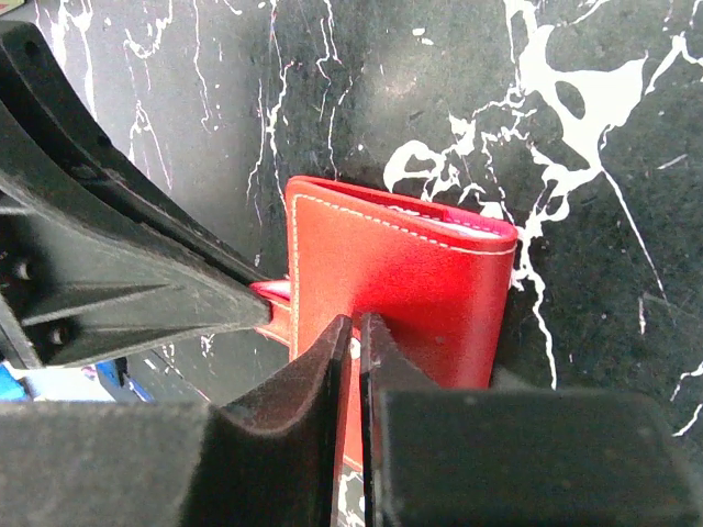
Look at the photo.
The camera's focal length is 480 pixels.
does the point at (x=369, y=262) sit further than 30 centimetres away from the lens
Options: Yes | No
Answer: No
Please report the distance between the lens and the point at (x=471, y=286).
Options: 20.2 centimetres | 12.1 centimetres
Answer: 12.1 centimetres
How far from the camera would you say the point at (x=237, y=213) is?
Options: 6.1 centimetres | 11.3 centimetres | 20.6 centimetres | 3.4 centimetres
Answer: 20.6 centimetres
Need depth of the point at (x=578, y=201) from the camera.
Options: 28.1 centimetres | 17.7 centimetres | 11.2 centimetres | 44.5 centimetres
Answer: 11.2 centimetres
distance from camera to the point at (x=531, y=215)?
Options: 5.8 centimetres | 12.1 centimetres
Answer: 12.1 centimetres
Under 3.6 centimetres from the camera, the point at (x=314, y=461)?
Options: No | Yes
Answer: No
